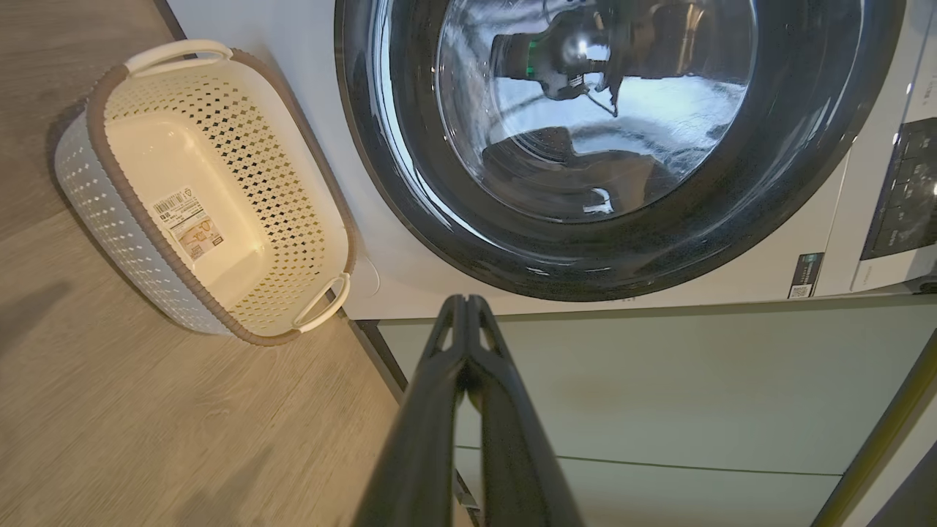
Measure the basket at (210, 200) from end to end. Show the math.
True size ≈ 28.5 cm
Opposite edges: (130, 59), (290, 339)
Size in pixels = √((290 − 130)² + (339 − 59)²) = 322 px
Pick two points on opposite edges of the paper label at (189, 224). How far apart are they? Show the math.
True size ≈ 7.7 cm
Opposite edges: (169, 195), (207, 251)
Size in pixels = √((207 − 169)² + (251 − 195)²) = 68 px
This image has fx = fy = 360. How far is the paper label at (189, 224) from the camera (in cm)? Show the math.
Depth = focal length × true size ÷ size in pixels = 360 × 7.7 ÷ 68 = 40.8 cm
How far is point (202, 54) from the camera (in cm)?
33.4
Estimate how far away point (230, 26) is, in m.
0.398
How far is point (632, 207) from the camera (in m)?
0.392
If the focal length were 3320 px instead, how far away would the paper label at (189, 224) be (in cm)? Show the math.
Depth = focal length × true size ÷ size in pixels = 3320 × 7.7 ÷ 68 = 375.9 cm
